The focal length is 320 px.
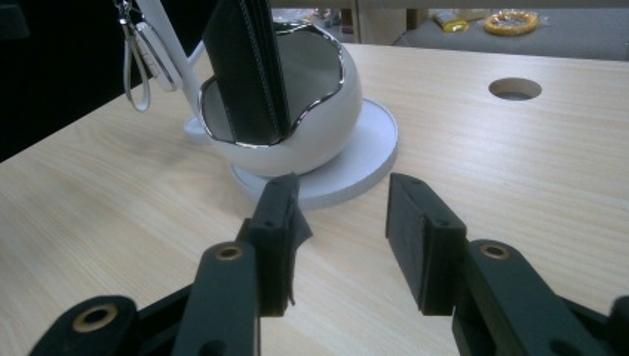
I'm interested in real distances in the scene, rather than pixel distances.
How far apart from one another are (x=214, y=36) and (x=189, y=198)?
147mm

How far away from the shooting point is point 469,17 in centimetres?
211.6

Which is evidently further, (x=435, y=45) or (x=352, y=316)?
(x=435, y=45)

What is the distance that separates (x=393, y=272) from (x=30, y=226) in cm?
35.1

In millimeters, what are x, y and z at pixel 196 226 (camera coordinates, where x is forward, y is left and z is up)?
(277, 101, -42)

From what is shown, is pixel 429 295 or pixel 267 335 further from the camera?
pixel 267 335

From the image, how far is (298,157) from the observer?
0.779 feet

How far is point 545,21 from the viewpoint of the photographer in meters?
1.903

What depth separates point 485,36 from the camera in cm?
191.3

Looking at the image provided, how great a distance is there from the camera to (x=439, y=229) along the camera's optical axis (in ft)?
0.235

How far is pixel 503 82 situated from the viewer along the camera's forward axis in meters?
0.361

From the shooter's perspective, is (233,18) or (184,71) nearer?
(233,18)

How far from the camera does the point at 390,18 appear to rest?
1.922 meters

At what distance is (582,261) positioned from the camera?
0.194m

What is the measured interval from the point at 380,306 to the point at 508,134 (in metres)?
0.203

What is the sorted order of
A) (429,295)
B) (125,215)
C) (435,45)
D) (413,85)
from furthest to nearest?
(435,45)
(413,85)
(125,215)
(429,295)

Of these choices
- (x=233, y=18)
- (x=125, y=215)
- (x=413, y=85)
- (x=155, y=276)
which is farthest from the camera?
(x=413, y=85)

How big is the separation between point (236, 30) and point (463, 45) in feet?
6.657

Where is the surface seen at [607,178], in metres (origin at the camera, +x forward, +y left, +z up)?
(0.236, -0.216, -0.001)

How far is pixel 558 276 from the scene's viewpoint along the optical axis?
0.191m

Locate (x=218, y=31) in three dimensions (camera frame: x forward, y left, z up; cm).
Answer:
(24.4, 7.2, 11.1)

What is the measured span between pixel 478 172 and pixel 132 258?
0.291 meters

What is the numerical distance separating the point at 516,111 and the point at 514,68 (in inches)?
3.73
